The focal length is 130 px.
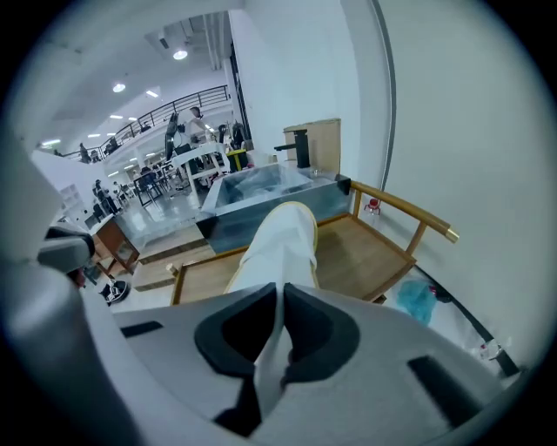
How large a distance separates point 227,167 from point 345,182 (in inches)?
59.20

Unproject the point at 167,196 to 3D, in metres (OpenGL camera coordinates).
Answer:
(-2.920, 0.551, -2.762)

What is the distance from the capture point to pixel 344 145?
424 millimetres

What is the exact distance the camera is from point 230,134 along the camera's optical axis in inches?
174.76

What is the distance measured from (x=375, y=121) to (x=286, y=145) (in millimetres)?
359

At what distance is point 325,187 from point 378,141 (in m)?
0.283

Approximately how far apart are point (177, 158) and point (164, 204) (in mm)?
1712

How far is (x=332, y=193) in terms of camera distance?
16.81 inches

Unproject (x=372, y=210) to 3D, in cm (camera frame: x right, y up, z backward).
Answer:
(38.3, 3.0, -47.3)

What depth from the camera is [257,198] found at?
389 mm

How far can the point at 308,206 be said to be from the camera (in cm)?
42.1

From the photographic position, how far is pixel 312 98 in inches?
18.86

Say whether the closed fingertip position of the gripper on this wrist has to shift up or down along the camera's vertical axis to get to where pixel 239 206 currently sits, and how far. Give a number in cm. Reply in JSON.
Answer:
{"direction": "up", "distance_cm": 8.6}

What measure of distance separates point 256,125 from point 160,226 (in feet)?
6.854

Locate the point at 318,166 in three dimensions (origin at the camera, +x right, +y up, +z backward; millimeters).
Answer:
(191, 246, -592)

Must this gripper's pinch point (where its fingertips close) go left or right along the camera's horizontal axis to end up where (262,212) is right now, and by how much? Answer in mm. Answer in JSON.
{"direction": "left", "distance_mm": 43}

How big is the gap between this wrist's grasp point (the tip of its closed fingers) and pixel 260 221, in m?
0.294

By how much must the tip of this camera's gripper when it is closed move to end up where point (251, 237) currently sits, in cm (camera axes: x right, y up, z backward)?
(-8.2, -1.1, -30.7)

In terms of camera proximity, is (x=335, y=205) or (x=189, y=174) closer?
(x=335, y=205)

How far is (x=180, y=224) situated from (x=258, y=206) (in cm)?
167.7

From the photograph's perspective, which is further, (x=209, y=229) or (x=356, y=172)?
(x=356, y=172)

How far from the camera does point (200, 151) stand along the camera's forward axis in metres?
1.346

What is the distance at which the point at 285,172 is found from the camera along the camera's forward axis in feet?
2.311

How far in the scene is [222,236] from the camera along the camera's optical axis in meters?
0.376

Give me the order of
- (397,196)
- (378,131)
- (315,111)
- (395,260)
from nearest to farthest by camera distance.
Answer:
(395,260) → (378,131) → (397,196) → (315,111)

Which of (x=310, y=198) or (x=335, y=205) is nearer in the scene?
(x=310, y=198)

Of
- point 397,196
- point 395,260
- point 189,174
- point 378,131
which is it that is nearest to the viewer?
point 395,260
